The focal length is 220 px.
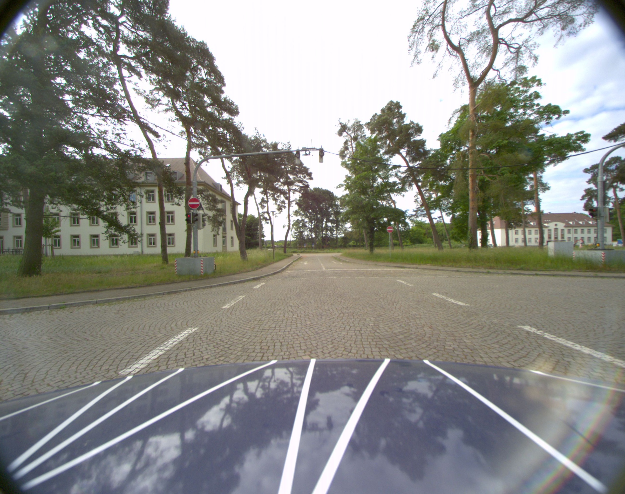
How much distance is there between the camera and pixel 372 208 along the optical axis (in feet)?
77.6

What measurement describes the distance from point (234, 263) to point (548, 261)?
20677 millimetres

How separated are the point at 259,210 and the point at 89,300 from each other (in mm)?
25078

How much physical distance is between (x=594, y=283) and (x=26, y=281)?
25.3 meters

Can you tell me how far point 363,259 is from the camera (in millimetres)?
24269

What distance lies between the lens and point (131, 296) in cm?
800

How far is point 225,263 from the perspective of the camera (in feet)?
61.7

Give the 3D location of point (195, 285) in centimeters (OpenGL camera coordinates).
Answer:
(-545, -166, -1015)

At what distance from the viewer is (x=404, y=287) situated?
352 inches

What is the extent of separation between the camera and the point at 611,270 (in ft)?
37.0

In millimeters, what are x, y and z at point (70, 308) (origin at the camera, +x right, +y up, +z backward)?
(-7198, -1746, -6481)

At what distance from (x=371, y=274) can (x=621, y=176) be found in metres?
27.7

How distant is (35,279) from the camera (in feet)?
32.1

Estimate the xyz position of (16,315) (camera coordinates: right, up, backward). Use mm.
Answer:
(-7987, -1768, -5888)

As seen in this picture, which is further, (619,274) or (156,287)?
(619,274)

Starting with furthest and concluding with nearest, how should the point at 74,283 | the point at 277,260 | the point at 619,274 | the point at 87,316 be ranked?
the point at 277,260 > the point at 619,274 > the point at 74,283 > the point at 87,316

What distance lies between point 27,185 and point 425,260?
2171 centimetres

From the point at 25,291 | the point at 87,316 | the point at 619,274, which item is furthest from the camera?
the point at 619,274

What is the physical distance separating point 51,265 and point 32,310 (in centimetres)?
1283

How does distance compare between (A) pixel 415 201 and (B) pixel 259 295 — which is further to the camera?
(A) pixel 415 201

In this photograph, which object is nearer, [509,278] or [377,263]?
[509,278]

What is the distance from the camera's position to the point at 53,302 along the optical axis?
23.6 feet

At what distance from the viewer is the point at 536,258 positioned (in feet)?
43.5
